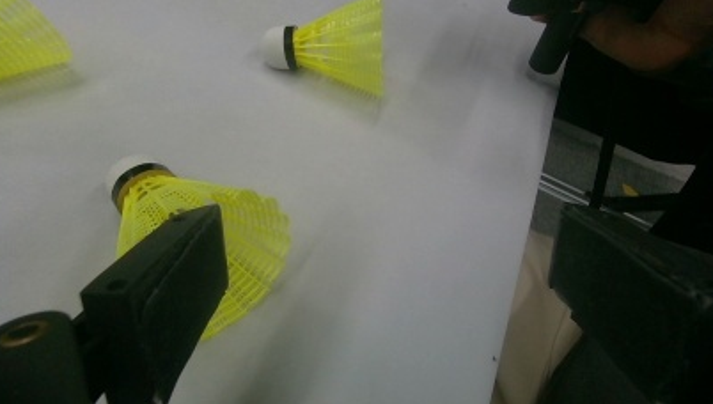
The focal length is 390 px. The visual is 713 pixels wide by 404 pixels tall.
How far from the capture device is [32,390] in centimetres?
4.7

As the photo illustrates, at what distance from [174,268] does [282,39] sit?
20.2cm

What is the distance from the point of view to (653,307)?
0.212 feet

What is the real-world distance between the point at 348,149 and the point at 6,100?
0.18 metres

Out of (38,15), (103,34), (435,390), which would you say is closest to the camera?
(435,390)

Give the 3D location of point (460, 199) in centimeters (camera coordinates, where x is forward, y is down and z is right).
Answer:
(22.2, -0.2, 5.9)

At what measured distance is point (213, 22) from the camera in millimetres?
275

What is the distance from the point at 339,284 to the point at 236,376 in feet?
0.18

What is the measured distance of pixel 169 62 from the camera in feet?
0.79

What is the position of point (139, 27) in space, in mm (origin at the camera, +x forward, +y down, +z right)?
(254, -118, -146)

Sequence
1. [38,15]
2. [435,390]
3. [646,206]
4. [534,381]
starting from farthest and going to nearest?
[646,206] > [534,381] > [38,15] > [435,390]

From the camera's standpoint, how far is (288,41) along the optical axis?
0.24m

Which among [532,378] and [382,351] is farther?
[532,378]

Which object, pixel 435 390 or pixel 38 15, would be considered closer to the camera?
pixel 435 390

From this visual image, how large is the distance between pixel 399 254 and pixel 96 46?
0.734 ft

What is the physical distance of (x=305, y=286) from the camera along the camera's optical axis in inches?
6.72

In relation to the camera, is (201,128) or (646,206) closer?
(201,128)

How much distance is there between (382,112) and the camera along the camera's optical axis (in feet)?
0.83

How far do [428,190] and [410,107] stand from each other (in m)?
0.07

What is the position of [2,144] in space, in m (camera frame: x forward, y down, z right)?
(0.179, -0.028, -0.169)

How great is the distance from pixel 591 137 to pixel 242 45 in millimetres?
1642

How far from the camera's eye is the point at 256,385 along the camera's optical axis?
5.62 inches

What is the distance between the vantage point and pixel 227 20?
0.28 meters
